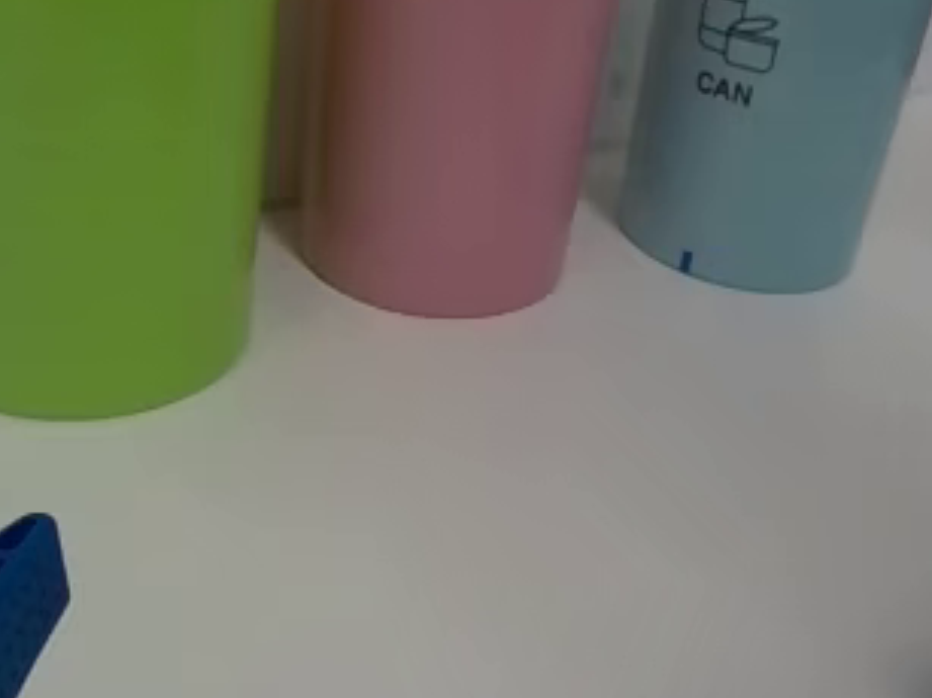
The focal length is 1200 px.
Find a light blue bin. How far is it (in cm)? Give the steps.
Pixel: (781, 47)
Edges: (647, 52), (901, 98)
Span in pixels = √((901 - 647)² + (98 - 52)²) = 258 px
True span ≈ 13.7 cm
Distance = focal length · true span / span in pixels = 1200 · 13.7 / 258 = 63.7 cm
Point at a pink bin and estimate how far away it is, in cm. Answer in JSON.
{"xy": [459, 37], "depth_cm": 52.0}
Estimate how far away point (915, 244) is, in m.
0.743
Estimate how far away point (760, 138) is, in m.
0.620
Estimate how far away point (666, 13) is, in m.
0.646
